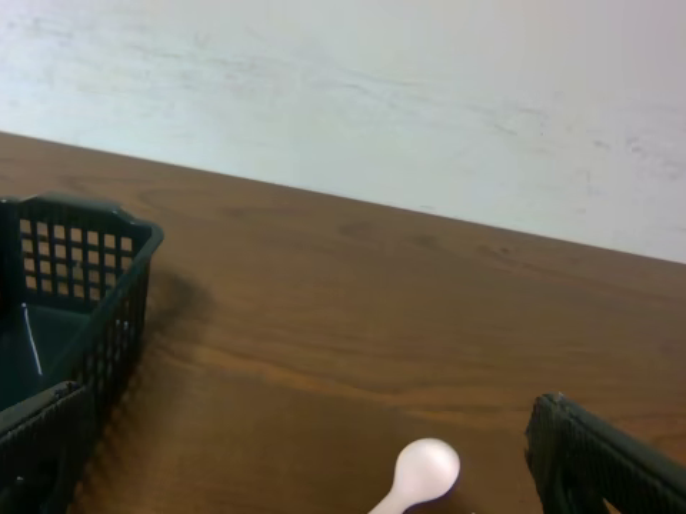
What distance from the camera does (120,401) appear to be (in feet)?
0.923

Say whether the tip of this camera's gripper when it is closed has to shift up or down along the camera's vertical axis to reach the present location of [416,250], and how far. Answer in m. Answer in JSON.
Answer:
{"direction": "up", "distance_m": 0.042}

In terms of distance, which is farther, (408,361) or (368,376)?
(408,361)

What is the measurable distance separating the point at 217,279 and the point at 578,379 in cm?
31.2

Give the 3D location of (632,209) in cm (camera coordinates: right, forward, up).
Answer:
(34.8, 58.5, 5.8)

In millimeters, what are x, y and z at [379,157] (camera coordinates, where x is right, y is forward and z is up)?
(43, 571, 121)

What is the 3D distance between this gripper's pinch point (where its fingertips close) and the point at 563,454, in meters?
0.048

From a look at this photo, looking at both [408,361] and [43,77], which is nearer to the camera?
[408,361]

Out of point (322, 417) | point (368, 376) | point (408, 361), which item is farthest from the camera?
point (408, 361)

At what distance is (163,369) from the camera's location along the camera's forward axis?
1.021ft

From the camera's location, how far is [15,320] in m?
0.312

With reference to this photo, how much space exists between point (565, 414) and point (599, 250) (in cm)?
59.6

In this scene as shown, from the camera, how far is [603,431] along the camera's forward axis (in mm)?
79

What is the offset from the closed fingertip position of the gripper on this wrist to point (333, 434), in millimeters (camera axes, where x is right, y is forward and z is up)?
(1, 200, -78)

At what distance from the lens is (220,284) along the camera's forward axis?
1.324ft

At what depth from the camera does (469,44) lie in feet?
1.643

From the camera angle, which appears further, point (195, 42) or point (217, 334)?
point (195, 42)

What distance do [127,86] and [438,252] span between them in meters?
0.423

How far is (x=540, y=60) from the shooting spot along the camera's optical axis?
50.6 cm

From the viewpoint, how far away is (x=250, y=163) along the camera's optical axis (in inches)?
23.19

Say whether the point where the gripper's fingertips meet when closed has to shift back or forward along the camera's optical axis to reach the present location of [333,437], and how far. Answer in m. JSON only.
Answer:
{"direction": "forward", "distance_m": 0.198}

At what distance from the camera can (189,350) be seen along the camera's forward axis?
13.00 inches

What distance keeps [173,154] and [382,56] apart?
290 millimetres

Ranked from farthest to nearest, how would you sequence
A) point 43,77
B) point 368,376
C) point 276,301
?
point 43,77, point 276,301, point 368,376

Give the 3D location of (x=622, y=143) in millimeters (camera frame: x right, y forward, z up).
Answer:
(315, 546, 129)

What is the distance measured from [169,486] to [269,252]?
254 mm

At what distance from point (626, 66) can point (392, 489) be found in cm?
48.9
